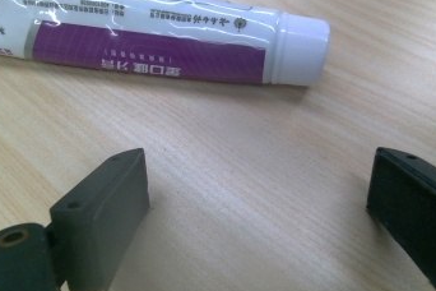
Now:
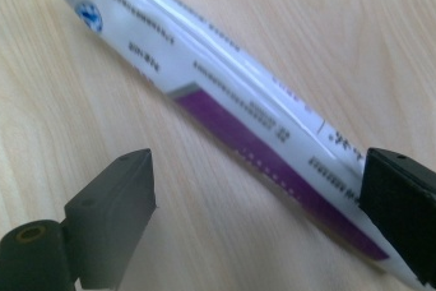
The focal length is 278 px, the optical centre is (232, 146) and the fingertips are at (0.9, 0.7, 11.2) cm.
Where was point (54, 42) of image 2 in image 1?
out of view
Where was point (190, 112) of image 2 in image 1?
[53, 53]
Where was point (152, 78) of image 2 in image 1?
[5, 46]
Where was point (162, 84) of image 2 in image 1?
[15, 43]
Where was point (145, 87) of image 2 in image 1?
[13, 66]
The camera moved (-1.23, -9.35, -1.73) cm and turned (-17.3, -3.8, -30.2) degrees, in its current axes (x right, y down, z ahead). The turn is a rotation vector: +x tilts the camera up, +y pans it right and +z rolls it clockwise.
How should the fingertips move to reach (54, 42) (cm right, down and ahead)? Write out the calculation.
Match in image 1: out of view, so can't triangulate
Depth by eye ~ 12.9 cm
Right of the camera ~ -8.4 cm
Down from the camera ~ -4.9 cm
From the fingertips = (right, down, depth) - fingertips = (-8.4, -4.9, 12.9) - (0.9, 0.7, 11.2) = (-9.3, -5.6, 1.7) cm
If I closed now, would that point be between the fingertips? no
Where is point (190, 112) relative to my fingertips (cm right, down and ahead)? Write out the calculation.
Match in image 1: (53, 53)
Lens distortion: small
Corrected for the turn = (53, 53) rotated by (17.3, 3.8, 30.2) degrees = (148, -139)
Shift in y = -139 - 112 = -251 px
Pixels from centre = -139 - 146 = -285 px
Depth = (focal length * move down - pixels from centre * move ahead) / shift = (278 * (-9.35) - (-285) * (-1.73)) / (-251) = (-2599.3 - 493.05) / (-251) = -3092.35 / (-251) = 12.3 cm
Right of the camera = (x - centre x) * depth / focal length = (190 - 232) * 12.3 / 278 = -1.9 cm
Down from the camera = (y - centre y) * depth / focal length = (112 - 146) * 12.3 / 278 = -1.5 cm
From the fingertips = (right, down, depth) - fingertips = (-1.9, -1.5, 12.3) - (0.9, 0.7, 11.2) = (-2.8, -2.2, 1.1) cm
If I closed now, would that point be between the fingertips? no
